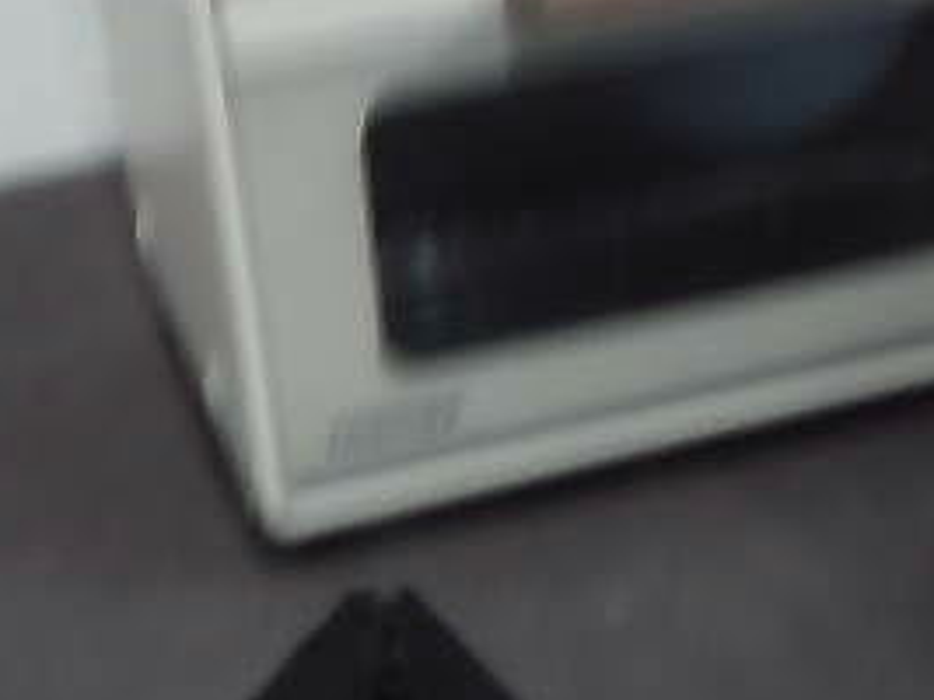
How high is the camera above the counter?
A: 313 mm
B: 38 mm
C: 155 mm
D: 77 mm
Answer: A
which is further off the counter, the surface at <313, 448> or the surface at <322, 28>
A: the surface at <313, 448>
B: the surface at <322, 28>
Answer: B
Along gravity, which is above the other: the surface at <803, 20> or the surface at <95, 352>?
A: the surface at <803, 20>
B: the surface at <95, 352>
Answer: A
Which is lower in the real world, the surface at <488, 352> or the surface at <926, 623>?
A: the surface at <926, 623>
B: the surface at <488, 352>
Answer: A
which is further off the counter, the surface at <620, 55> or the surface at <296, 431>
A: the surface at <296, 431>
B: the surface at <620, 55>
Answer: B
